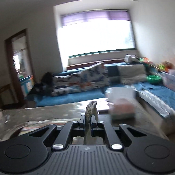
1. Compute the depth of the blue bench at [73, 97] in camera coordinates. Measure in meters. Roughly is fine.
It's 1.65 meters away.
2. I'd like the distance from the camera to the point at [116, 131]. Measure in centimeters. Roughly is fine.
8 centimeters.
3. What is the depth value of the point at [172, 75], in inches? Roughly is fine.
I'd estimate 43 inches.
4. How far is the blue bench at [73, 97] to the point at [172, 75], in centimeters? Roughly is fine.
My estimate is 163 centimeters.
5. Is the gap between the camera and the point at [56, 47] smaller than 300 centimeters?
yes
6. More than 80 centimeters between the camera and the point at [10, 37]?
yes
